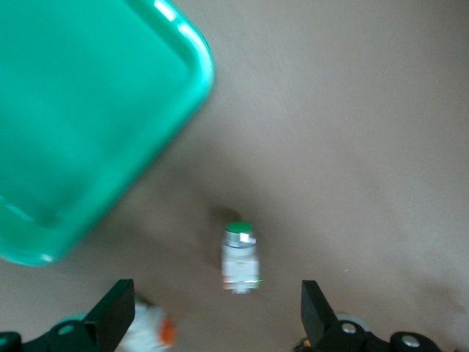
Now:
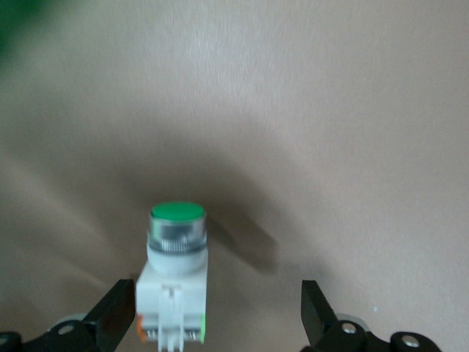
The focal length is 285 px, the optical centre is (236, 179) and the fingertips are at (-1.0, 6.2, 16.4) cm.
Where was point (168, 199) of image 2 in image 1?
[233, 214]
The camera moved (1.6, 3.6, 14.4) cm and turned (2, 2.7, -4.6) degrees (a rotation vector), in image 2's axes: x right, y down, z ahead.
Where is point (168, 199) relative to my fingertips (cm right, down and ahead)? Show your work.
Match in image 1: (233, 214)
Lens distortion: small
With the camera's turn undone = (233, 214) rotated by (-2, -2.7, 4.6) degrees = (216, 223)
Disparity in x = 216 - 168 = 48 px
Pixels from centre = 216 - 236 = -20 px
Depth = (focal length * move right - pixels from centre * move ahead) / disparity = (285 * 1.6 - (-20) * 14.4) / 48 = (456 - (-288)) / 48 = 744 / 48 = 15.5 cm
Right of the camera = (x - centre x) * depth / focal length = (168 - 236) * 15.5 / 285 = -3.7 cm
Down from the camera = (y - centre y) * depth / focal length = (199 - 179) * 15.5 / 285 = 1.1 cm
Offset = (right, down, depth) - fingertips = (-3.7, 1.1, 15.5) - (-1.0, 6.2, 16.4) = (-2.7, -5.1, -0.9) cm
Between the fingers? no
